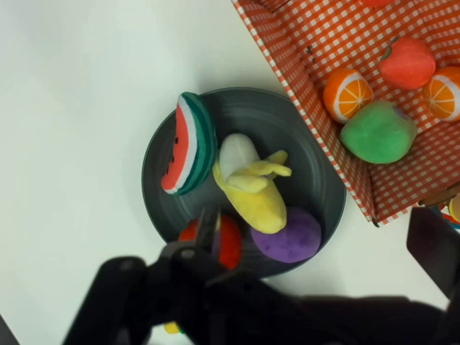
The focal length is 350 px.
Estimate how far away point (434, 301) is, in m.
0.496
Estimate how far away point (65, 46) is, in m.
0.439
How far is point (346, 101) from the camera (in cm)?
36.8
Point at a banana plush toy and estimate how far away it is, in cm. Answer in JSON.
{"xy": [253, 192], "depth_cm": 36.0}
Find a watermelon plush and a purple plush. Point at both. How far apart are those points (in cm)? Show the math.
Watermelon plush: pixel (198, 144), depth ≈ 37.7 cm
Purple plush: pixel (291, 240), depth ≈ 40.9 cm
Difference across the image ≈ 15.1 cm
Depth difference = 40.9 - 37.7 = 3.2 cm
Total distance = √(difference across the image² + depth difference²) = √(15.1² + 3.2²) = 15.4 cm
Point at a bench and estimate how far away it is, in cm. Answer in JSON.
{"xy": [56, 144], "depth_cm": 48.5}
